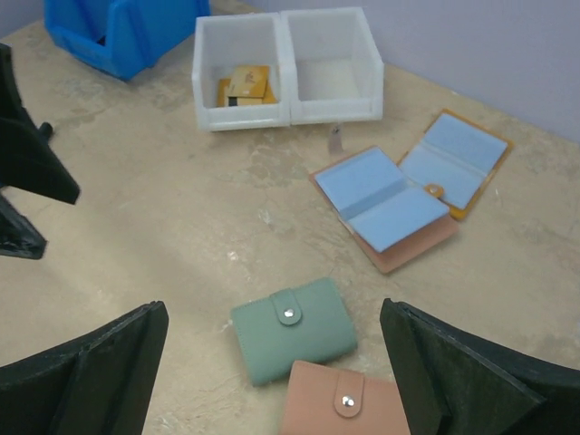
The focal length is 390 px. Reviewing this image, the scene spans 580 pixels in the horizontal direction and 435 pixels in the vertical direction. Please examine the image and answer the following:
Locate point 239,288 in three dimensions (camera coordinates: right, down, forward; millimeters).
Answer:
(-54, 76, 418)

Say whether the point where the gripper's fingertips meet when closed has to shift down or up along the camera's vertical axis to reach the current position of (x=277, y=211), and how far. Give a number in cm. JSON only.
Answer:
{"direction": "up", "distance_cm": 4.5}

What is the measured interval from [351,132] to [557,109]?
0.27m

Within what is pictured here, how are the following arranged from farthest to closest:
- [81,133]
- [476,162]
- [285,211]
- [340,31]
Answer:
[340,31] → [81,133] → [476,162] → [285,211]

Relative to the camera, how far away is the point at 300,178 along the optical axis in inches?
19.74

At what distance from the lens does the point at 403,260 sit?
427 mm

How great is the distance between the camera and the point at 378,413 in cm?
32.3

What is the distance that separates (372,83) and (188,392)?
0.42 meters

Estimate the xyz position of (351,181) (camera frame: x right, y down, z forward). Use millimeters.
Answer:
(74, -43, 482)

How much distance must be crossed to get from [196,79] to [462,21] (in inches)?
14.23

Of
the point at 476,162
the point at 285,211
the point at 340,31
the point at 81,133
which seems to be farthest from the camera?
the point at 340,31

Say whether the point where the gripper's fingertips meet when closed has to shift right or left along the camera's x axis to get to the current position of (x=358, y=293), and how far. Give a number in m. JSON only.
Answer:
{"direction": "right", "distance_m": 0.078}

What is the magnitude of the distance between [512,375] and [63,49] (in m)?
0.75

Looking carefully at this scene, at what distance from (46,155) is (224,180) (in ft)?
0.75

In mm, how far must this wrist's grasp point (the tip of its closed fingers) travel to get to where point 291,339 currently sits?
227

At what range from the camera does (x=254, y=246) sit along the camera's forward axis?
1.464 ft

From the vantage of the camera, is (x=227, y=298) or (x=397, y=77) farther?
(x=397, y=77)

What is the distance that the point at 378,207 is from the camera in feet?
1.50

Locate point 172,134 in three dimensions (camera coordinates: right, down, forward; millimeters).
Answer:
(-164, -115, 545)

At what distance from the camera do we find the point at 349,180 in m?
0.48

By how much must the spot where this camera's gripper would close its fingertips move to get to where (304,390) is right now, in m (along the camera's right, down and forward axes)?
(0.019, 0.111, 0.190)

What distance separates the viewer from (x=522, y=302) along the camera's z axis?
1.344 feet

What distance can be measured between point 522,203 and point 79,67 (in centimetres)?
68.5

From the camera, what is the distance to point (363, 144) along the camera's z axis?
0.53m

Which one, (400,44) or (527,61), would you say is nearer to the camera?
(527,61)

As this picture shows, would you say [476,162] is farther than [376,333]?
Yes

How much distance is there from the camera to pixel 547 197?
485 mm
